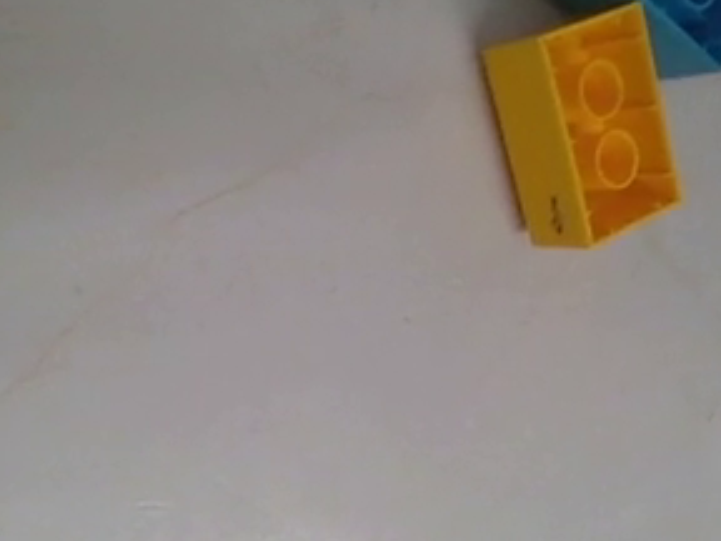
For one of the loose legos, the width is 1.5 in.
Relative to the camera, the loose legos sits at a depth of 8.7 in.
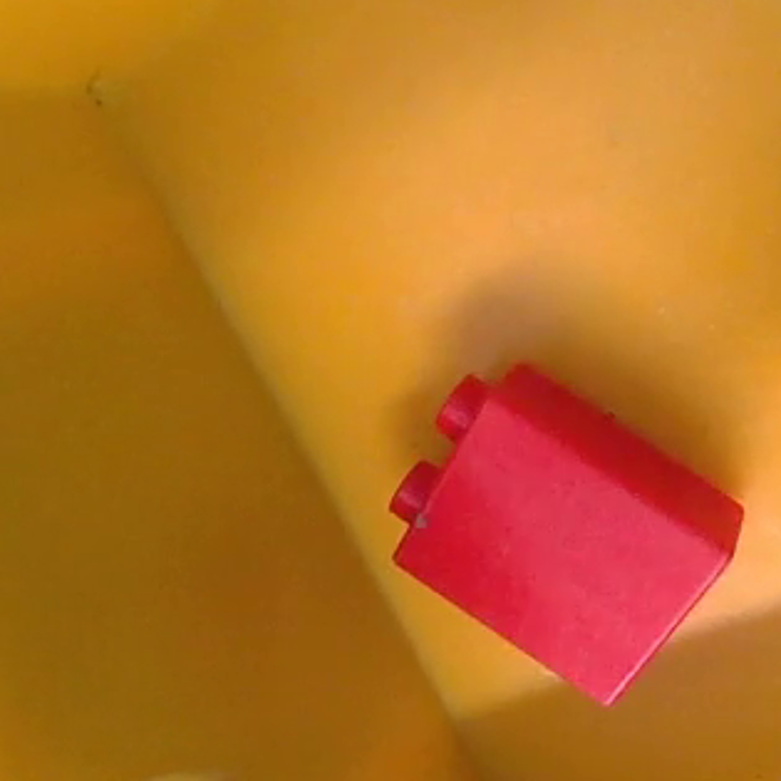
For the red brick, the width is 1.5 in.
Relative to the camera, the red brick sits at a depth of 5.1 in.
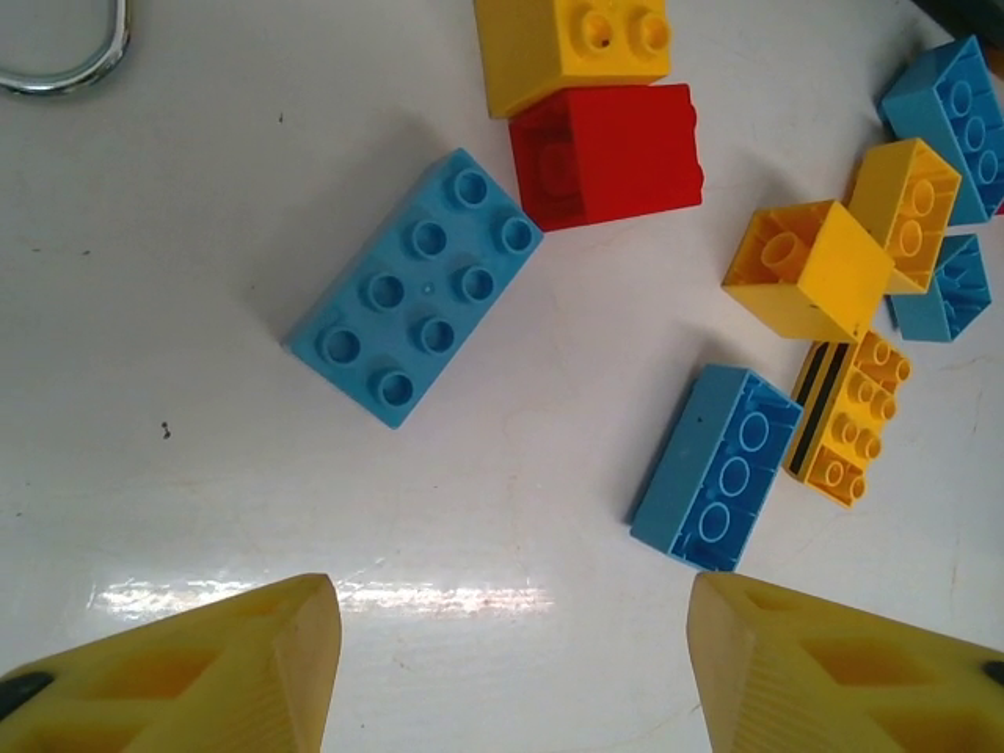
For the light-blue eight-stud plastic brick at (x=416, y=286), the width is 1.3 in.
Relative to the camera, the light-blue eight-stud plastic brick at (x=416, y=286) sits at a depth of 5.7 in.
